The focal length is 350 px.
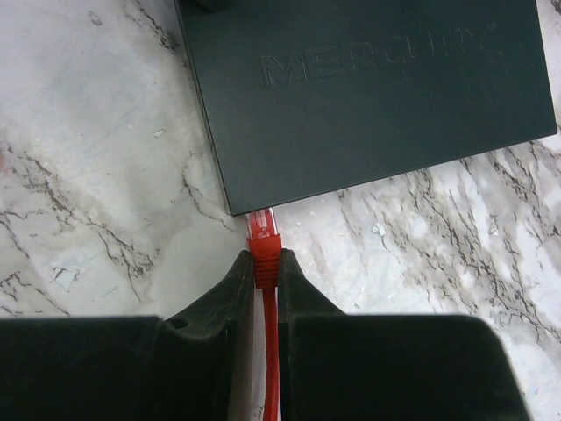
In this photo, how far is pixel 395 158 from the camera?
14.3cm

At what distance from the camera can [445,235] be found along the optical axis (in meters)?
0.18

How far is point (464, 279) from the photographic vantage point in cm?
18.1

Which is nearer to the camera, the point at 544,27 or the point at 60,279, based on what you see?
the point at 60,279

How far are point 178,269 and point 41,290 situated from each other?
53 mm

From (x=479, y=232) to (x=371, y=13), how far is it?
0.403 ft

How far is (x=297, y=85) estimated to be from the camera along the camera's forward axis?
5.18 inches

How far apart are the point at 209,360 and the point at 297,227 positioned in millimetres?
114

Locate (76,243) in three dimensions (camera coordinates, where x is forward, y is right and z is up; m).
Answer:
(0.139, -0.084, -0.013)

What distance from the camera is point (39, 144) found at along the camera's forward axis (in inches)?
5.30

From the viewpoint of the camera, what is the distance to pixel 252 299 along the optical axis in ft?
0.30

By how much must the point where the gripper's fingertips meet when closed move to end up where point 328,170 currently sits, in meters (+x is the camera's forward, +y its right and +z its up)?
(-0.013, 0.024, 0.036)

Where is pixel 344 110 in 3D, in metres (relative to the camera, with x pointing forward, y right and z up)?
(0.136, 0.025, 0.041)

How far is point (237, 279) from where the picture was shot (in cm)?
10.7

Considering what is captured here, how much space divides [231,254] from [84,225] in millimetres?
61

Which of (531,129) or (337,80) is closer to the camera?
(337,80)

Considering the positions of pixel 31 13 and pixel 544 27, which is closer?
pixel 31 13

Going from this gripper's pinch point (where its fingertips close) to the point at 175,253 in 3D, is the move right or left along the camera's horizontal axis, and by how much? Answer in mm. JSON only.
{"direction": "left", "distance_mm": 40}

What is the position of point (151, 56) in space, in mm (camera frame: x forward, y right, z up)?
(143, -55, 65)

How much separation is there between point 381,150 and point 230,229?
72 millimetres

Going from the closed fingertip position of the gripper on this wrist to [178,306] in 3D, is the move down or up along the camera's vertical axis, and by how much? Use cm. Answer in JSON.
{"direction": "down", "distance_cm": 2.1}

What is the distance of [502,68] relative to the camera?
0.16m

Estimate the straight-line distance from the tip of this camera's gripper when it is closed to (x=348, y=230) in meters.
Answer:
0.04

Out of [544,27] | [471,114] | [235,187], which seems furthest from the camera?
[544,27]

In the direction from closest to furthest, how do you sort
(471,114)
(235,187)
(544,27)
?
(235,187)
(471,114)
(544,27)

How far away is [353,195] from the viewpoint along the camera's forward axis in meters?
0.17

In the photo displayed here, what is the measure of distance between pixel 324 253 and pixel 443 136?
2.91 inches
